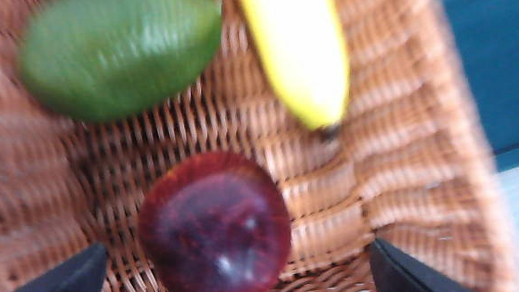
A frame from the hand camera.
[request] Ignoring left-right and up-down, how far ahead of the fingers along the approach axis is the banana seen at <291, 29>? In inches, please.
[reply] 3.3 inches.
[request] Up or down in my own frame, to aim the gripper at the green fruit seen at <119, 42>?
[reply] Up.
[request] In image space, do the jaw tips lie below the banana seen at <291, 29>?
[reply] Yes.
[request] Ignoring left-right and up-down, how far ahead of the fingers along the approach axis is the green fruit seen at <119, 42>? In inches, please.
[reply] 2.2 inches.
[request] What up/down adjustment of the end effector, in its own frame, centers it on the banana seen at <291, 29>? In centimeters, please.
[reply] 6.0 centimeters up.
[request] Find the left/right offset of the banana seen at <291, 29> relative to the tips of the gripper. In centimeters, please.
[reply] 2.2 centimeters to the right.
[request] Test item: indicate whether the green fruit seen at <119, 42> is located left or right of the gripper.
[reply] Left.
